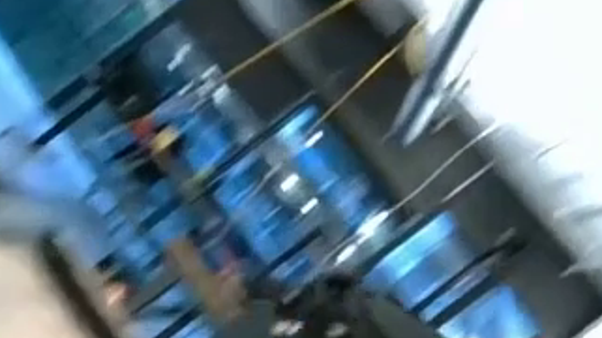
**How do the spot at column 584, row 181 and the spot at column 214, row 100 compare, which is closer to the camera?**
Looking at the spot at column 584, row 181 and the spot at column 214, row 100, what sits nearer the lens is the spot at column 584, row 181.

**Which one is deeper in the image, the spot at column 72, row 55 or the spot at column 14, row 301?**
In this photo, of the spot at column 14, row 301 and the spot at column 72, row 55, the more distant one is the spot at column 72, row 55.

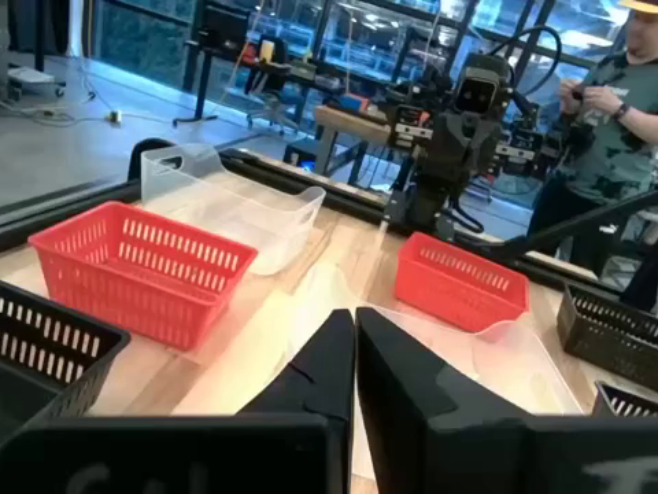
**How do the spot at column 240, row 332 and the spot at column 272, row 121 compare, which is closer to the camera?**
Looking at the spot at column 240, row 332 and the spot at column 272, row 121, what sits nearer the lens is the spot at column 240, row 332.

**Which one is deeper in the image, the spot at column 70, row 47 or the spot at column 436, row 313?**
In this photo, of the spot at column 436, row 313 and the spot at column 70, row 47, the more distant one is the spot at column 70, row 47.

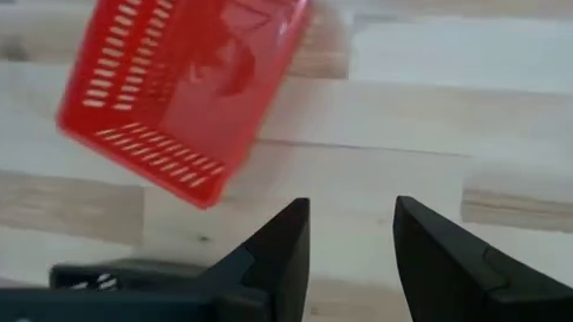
**How do the spot at column 202, row 112 and the spot at column 506, row 102 compare, which is closer to the camera?**
Looking at the spot at column 202, row 112 and the spot at column 506, row 102, what sits nearer the lens is the spot at column 506, row 102.

**Which one is deeper in the image, the spot at column 162, row 132 or the spot at column 572, row 43?**
In this photo, of the spot at column 572, row 43 and the spot at column 162, row 132, the more distant one is the spot at column 162, row 132.

